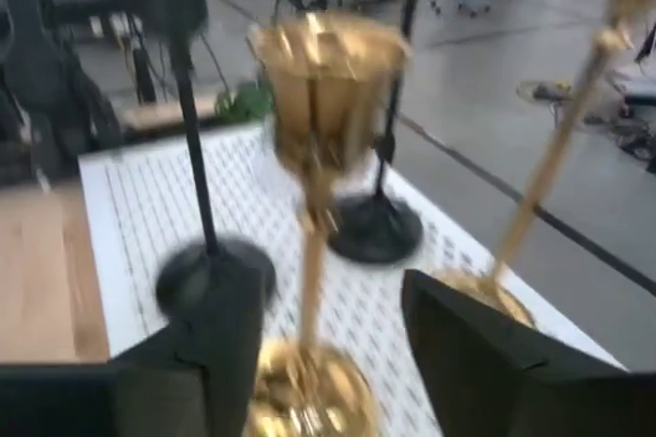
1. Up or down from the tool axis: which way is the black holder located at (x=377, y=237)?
down
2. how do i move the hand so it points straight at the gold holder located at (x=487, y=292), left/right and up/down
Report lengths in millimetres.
88 to the right, 53 down
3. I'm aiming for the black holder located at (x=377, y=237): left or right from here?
right
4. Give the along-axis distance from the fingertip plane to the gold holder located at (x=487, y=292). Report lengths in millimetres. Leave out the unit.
84
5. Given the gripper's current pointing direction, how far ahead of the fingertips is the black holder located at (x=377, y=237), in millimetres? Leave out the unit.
139
